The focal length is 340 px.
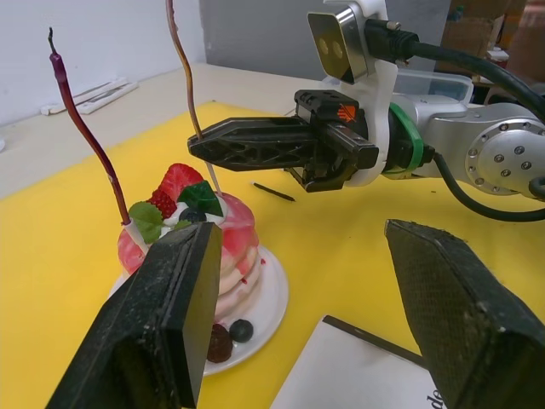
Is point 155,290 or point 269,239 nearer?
point 155,290

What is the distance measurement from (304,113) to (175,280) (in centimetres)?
17.3

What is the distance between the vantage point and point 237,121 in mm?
202

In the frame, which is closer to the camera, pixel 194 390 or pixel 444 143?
pixel 194 390

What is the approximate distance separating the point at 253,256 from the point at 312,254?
0.064 metres

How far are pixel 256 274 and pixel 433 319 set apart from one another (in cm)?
15.9

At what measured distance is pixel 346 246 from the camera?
0.263 m

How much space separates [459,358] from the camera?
0.212 ft

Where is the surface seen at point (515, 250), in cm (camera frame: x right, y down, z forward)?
(18.1, 3.6, 24.6)

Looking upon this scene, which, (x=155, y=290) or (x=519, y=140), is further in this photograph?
(x=519, y=140)

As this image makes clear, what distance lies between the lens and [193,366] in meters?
0.064

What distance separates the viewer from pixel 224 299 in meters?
0.200

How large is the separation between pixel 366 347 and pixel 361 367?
14mm

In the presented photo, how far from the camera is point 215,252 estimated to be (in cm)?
9.1

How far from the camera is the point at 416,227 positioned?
88 millimetres

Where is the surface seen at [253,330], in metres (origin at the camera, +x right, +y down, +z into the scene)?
(-0.010, 0.076, 0.200)

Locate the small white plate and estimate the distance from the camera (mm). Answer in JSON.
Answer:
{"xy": [265, 300], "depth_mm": 217}

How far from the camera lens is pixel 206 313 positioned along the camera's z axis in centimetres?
7.6
